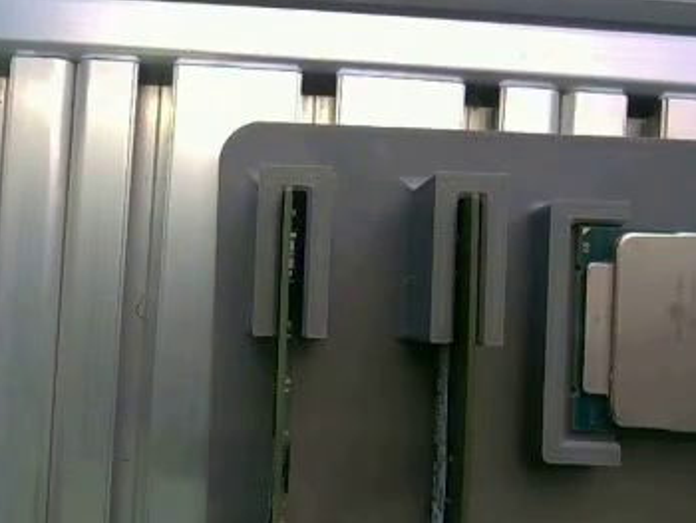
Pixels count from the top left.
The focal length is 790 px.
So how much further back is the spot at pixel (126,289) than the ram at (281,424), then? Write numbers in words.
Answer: Three centimetres
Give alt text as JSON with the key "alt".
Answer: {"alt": "Thin green circuit boards and a metal-topped chip held in grey holders on a grey plate, with silver metal rails behind"}
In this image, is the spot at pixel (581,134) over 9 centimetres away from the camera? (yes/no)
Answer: Yes
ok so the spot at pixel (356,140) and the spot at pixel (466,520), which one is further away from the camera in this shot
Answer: The spot at pixel (356,140)
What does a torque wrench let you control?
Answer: How tightly a fastener is turned
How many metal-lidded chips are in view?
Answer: There is one, partly cut off at the right edge.
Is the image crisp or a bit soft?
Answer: It's a bit soft, with little fine detail showing.
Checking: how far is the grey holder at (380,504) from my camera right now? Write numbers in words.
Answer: Eighteen centimetres
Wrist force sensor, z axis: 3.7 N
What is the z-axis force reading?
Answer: 3.7 N
